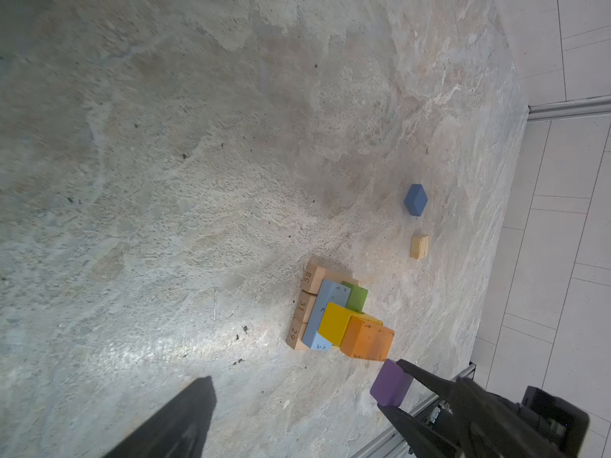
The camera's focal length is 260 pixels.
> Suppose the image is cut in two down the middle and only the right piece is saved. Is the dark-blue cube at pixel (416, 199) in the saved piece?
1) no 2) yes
2
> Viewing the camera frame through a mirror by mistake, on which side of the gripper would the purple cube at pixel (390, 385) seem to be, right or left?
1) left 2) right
1
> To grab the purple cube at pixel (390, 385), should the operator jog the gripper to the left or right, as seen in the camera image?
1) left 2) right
2
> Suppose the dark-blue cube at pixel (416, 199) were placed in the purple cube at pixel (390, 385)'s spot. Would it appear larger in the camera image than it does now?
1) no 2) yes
2
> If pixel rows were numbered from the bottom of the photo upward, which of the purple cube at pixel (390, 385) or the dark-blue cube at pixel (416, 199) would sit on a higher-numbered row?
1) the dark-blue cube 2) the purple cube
1
